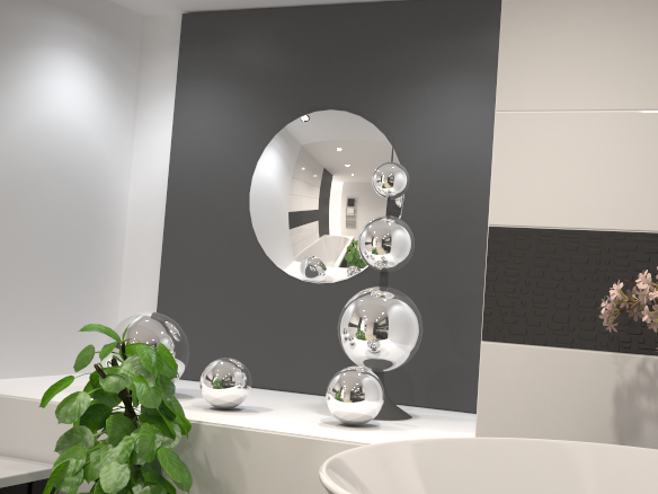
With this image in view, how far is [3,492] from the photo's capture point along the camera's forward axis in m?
2.78

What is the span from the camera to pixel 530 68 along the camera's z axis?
2.38 metres

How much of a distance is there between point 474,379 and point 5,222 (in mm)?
1647

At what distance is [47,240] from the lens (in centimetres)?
363

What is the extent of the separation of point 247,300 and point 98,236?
64 centimetres

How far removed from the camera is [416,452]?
3.86 feet

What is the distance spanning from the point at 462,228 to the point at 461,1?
0.78 meters

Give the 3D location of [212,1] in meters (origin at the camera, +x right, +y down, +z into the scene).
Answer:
(-0.43, -0.91, 3.72)

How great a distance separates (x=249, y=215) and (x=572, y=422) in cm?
174

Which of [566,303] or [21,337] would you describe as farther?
[21,337]

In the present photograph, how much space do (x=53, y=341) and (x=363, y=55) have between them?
150cm

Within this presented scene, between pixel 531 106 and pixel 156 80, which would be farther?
pixel 156 80

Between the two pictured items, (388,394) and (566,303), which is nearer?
(566,303)

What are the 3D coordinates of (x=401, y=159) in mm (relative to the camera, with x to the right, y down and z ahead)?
(250, -301, 3423)

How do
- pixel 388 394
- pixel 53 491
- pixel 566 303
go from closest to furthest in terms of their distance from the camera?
1. pixel 566 303
2. pixel 53 491
3. pixel 388 394

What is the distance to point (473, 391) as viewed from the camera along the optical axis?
128 inches

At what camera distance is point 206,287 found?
3762mm

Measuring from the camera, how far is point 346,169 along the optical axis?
3.47 m

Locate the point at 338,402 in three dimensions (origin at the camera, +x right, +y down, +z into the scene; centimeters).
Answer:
(3, 42, 276)

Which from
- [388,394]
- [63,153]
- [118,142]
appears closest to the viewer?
[388,394]

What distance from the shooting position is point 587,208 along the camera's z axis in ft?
7.50

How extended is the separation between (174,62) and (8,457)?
5.39ft

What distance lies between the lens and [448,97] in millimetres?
3356
